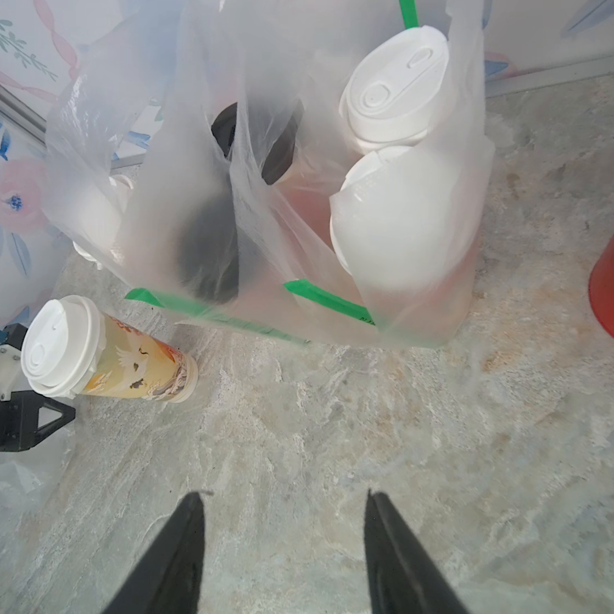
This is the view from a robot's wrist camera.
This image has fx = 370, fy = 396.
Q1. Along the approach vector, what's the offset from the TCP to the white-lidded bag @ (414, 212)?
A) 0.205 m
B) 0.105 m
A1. B) 0.105 m

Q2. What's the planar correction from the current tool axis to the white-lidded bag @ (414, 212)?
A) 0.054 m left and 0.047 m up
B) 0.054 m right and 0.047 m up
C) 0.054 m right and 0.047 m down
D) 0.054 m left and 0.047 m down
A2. B) 0.054 m right and 0.047 m up

